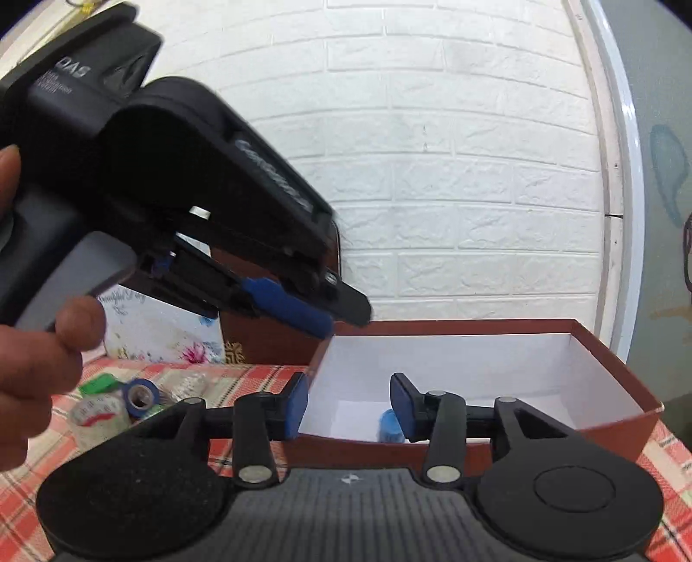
Input: Between the surface at (411, 349) and the surface at (497, 376), how far is it?
Output: approx. 4.4 in
Input: Please tell me the depth of the surface at (497, 376) as seen from the camera.
Output: approx. 13.6 in
Input: What is the distance between the camera and the surface at (411, 349)?
Output: approx. 13.7 in
Input: Tell me if the surface at (179, 147) is farther away than the surface at (440, 100). (Y/N)
Output: N
Input: Is the surface at (498, 253) less than 50 in from the camera? (Y/N)
Output: Y
